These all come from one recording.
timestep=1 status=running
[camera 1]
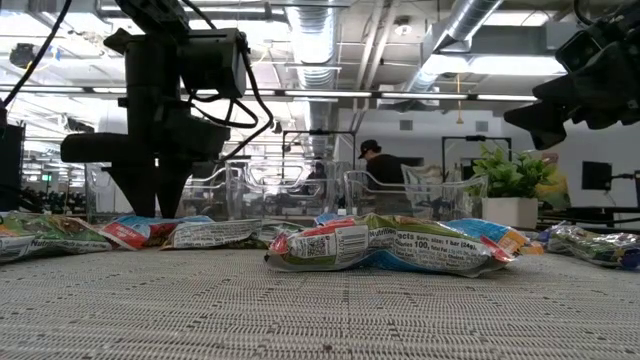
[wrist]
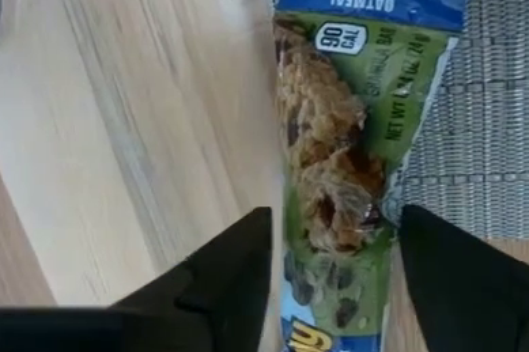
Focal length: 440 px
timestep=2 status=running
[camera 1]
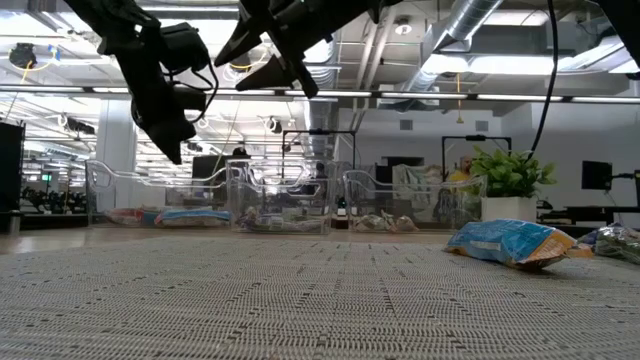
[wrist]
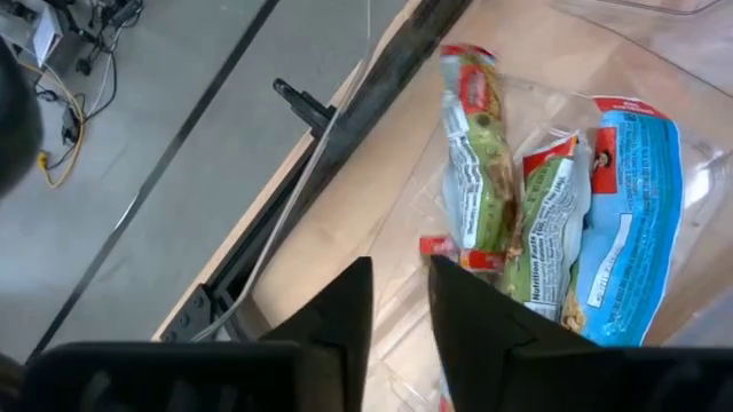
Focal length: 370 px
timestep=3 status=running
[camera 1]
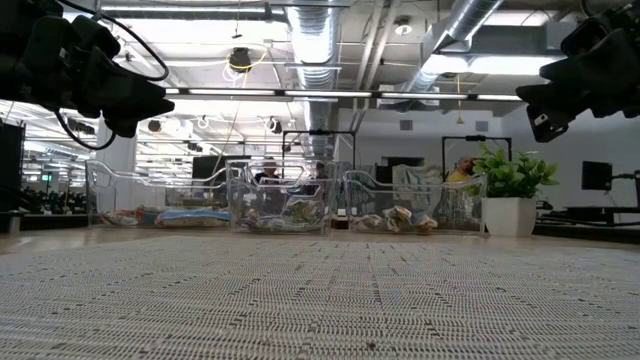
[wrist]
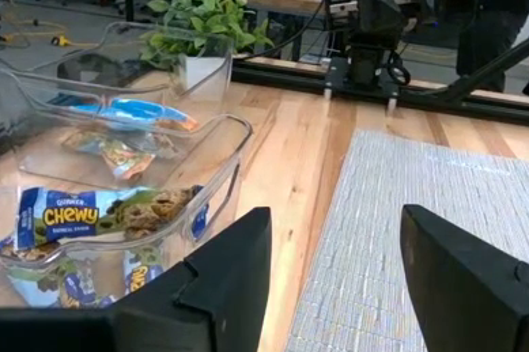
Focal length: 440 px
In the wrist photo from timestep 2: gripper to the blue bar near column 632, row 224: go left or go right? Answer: Right, judging by the image.
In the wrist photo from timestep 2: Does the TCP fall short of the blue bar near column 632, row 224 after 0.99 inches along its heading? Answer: yes
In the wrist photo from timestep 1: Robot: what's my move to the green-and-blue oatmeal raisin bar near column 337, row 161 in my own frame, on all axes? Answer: 0.1 inches to the left, 0.9 inches up and 0.5 inches back to get there.
